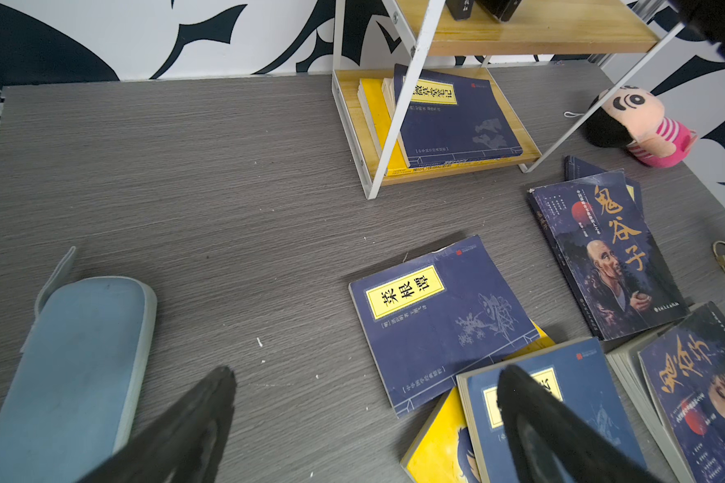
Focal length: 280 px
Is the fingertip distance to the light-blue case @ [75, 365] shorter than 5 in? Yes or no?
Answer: no
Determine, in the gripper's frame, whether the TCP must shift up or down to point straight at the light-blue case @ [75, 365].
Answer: down
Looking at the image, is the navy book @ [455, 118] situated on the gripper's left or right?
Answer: right
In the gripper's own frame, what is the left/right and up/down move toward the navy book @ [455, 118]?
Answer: right: 5.2 in and up: 1.6 in
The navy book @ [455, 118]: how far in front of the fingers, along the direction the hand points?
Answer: 13.9 in
